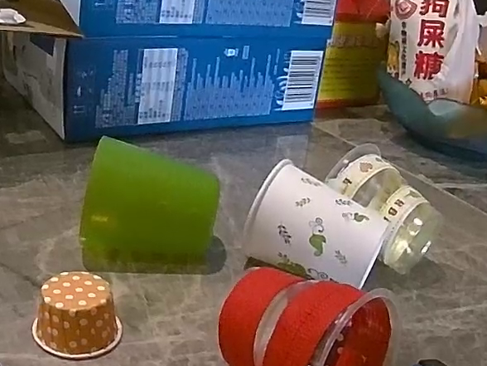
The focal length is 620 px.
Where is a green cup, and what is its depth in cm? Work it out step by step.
Pixel: (147, 206)
Endpoints: (86, 194), (215, 219)
Size in pixels = √((215 - 86)² + (219 - 194)²) = 131 px
True size ≈ 8.1 cm
Depth = focal length · true size / size in pixels = 620 · 8.1 / 131 = 38.3 cm
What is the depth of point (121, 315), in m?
0.340
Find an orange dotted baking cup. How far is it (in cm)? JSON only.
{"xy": [79, 322], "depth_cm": 29.7}
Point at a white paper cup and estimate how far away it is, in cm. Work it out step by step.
Pixel: (304, 228)
Endpoints: (254, 201), (375, 261)
Size in pixels = √((375 - 254)² + (261 - 201)²) = 135 px
True size ≈ 8.0 cm
Depth = focal length · true size / size in pixels = 620 · 8.0 / 135 = 36.7 cm
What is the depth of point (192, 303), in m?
0.359
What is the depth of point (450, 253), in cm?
44.7
